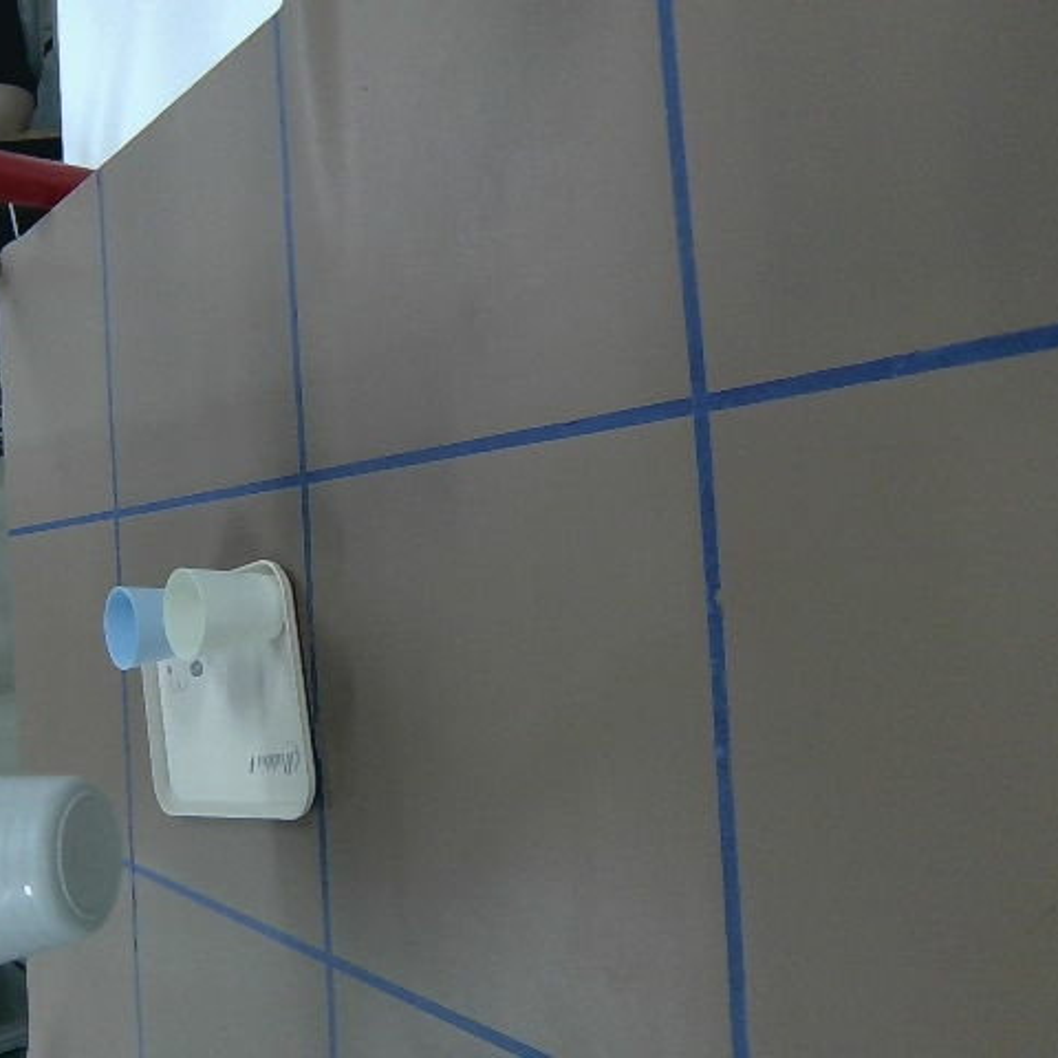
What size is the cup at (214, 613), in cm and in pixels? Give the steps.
Physical size: about 10.2 cm
Opposite edges: (164, 613), (283, 613)
Size in the image = 283 - 164 = 119 px
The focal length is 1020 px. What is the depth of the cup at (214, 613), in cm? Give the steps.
Depth = focal length * physical size / size in the image = 1020 * 10.2 / 119 = 87.4 cm
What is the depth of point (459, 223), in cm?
68.9
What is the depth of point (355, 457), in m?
0.791
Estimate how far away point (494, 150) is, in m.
0.661
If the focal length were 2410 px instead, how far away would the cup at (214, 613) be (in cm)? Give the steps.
Depth = focal length * physical size / size in the image = 2410 * 10.2 / 119 = 206.6 cm
